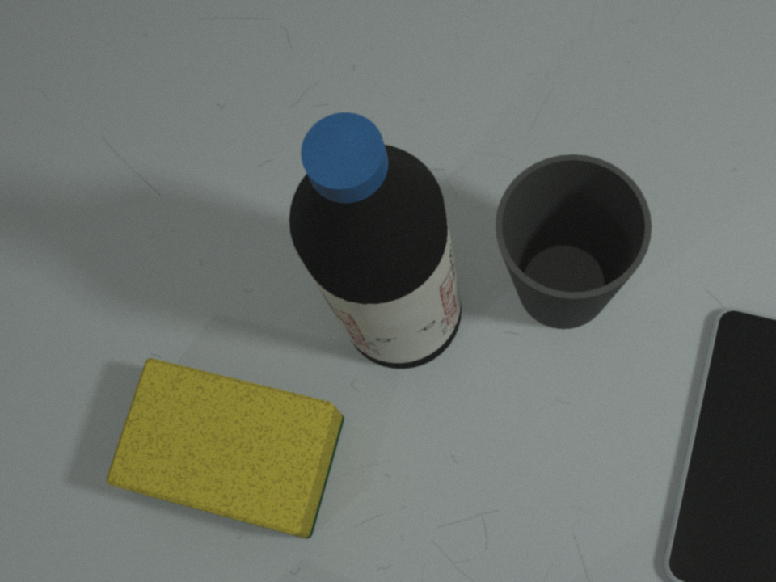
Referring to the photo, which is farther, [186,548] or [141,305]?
[141,305]

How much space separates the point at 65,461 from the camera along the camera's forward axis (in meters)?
0.56

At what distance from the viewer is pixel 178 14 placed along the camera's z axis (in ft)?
2.08

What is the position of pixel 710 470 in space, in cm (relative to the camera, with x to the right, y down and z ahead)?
(16.1, 8.9, 50.7)

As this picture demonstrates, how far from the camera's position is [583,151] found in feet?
1.88

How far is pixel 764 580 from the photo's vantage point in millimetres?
489

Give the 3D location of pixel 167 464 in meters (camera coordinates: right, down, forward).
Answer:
(-0.111, 0.087, 0.512)

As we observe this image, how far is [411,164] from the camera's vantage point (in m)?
0.41

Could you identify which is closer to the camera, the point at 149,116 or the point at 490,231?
the point at 490,231

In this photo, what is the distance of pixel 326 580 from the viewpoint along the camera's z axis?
52.1 centimetres

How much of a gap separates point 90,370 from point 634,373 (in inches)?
11.75

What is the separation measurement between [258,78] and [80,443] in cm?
23.7

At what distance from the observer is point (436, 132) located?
0.59m

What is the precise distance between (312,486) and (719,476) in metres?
0.20

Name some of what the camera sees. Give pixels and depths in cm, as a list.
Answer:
- bottle (376, 242): 39.3 cm
- sponge (227, 447): 51.1 cm

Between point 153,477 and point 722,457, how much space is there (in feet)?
0.94

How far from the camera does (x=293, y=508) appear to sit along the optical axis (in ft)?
1.64

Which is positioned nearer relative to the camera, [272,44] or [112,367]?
[112,367]
